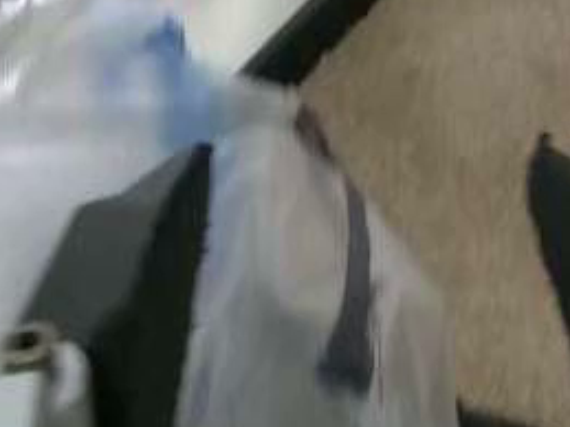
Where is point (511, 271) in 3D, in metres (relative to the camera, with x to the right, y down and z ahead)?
(0.161, 0.031, 0.502)

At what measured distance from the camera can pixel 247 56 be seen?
57.5 centimetres

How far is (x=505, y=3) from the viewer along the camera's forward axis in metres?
0.632

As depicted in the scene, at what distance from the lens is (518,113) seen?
22.38 inches

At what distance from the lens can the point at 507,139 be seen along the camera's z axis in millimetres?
559

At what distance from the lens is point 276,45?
1.930 ft

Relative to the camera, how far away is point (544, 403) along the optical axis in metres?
0.452

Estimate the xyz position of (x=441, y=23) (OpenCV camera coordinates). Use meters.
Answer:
(0.141, -0.128, 0.633)

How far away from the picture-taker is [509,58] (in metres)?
0.600

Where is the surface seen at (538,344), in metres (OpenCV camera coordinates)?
(0.170, 0.066, 0.473)

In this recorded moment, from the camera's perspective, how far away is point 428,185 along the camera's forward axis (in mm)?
551

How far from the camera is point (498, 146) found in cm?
55.8
